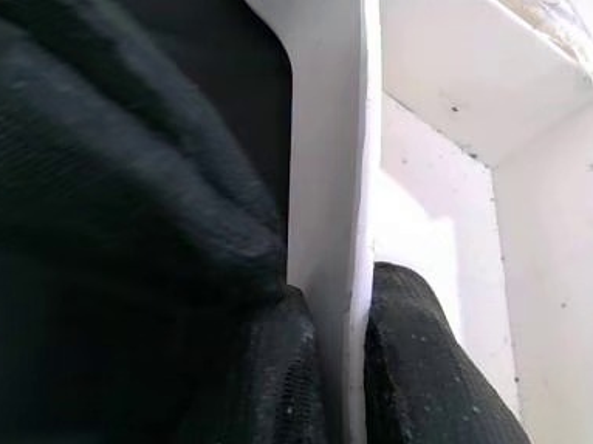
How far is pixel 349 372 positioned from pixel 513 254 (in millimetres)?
92

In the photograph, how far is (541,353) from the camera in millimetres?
139

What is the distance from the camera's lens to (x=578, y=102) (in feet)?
0.497

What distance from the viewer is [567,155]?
15.3cm

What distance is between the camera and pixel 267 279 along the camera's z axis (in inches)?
3.23

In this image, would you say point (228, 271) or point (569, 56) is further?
point (569, 56)

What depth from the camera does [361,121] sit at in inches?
3.38

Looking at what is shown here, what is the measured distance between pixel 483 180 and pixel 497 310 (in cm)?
3.6

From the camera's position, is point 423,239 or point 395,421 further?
point 423,239

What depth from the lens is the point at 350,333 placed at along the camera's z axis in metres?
0.076

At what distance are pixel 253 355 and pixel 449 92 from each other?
0.104m

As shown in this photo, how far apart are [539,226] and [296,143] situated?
0.072 m

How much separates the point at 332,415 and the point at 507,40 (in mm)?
98

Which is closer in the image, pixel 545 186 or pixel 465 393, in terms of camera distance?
pixel 465 393

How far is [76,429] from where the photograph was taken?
0.303 feet

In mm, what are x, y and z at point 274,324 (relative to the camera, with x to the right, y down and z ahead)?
(-2, 12, 72)

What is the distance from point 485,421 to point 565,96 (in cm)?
10.9

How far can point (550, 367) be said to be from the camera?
0.136 m

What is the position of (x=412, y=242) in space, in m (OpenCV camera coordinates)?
(0.027, 0.005, 0.144)

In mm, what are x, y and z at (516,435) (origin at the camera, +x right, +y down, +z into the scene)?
(22, 21, 63)

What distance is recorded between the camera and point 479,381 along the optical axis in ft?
0.224
